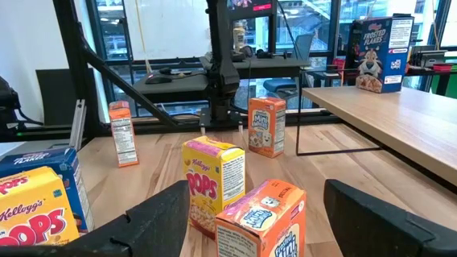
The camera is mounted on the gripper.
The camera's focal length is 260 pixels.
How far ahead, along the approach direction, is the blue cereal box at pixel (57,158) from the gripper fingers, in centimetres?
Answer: about 17.8 cm
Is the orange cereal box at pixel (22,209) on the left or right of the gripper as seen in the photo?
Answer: left
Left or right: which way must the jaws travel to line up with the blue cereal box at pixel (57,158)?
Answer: left
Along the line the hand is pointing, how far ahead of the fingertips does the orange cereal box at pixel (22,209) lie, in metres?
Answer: about 0.106 m
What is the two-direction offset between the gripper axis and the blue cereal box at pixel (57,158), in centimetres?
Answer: left: 21.6 cm; down: 6.3 cm
